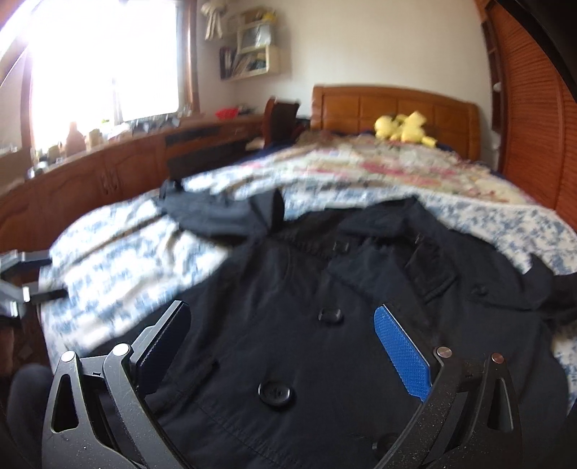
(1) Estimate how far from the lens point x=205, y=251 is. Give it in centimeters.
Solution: About 34.2 centimeters from the camera.
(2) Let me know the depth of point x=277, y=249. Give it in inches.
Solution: About 11.8 inches.
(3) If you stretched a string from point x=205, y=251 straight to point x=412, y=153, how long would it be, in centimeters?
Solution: Roughly 132.7 centimeters.
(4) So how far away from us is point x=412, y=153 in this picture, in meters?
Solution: It's about 1.123 meters away.
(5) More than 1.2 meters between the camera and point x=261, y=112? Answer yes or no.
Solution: yes
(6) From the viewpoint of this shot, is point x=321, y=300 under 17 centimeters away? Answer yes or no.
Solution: no
